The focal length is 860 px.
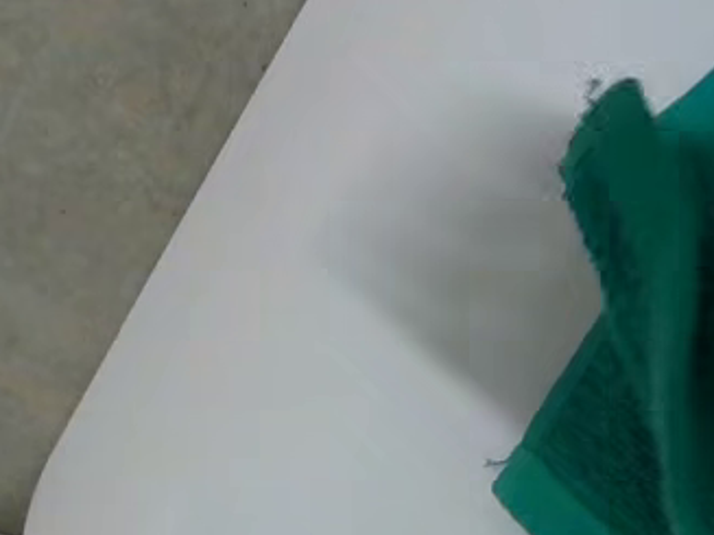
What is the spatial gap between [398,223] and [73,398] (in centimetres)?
30.5

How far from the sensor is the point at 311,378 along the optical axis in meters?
0.367

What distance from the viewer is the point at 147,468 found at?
1.490ft

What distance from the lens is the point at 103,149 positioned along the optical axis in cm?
51.2

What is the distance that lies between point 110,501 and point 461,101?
0.951 feet

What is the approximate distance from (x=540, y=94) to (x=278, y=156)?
0.625ft

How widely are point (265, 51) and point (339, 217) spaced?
0.183 metres

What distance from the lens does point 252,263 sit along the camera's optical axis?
0.448 meters

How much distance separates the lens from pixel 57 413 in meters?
0.562

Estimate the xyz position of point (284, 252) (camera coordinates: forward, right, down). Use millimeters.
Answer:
(425, -36, -8)

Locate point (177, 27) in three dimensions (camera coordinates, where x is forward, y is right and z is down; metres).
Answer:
(0.505, -0.109, -0.146)

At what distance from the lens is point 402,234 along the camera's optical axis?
352mm

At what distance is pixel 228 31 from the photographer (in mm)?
517

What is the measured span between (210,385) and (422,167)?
159 mm

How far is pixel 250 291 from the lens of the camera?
1.440 ft

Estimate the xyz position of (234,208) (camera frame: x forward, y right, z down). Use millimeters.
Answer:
(492, -71, -34)

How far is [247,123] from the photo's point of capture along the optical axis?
20.65 inches

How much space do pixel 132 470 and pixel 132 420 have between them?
0.033 meters
